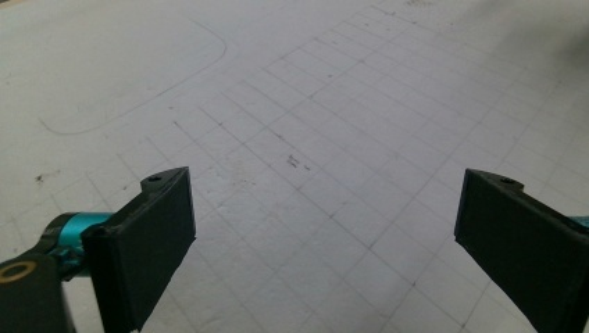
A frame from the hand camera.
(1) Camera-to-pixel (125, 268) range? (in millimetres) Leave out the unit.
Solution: 62
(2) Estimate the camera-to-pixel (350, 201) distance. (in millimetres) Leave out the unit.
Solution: 163
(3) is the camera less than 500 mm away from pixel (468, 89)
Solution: Yes.
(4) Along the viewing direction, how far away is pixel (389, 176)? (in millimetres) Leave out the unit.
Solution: 173
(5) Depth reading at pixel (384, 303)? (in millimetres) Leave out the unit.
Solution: 133
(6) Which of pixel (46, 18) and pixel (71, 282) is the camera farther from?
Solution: pixel (46, 18)
